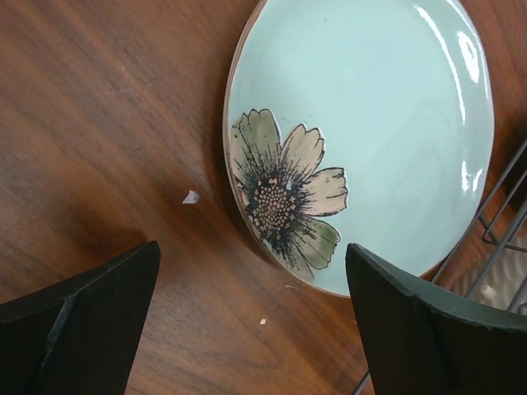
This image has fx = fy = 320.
Q: If one sentence says the dish rack located at 489,238 is not left of centre and another says the dish rack located at 489,238 is not right of centre, which sentence is wrong, the first or the second?
A: the second
Q: Want the dish rack located at 489,238 closer to the image centre? Push it from which side, left or right?
A: right
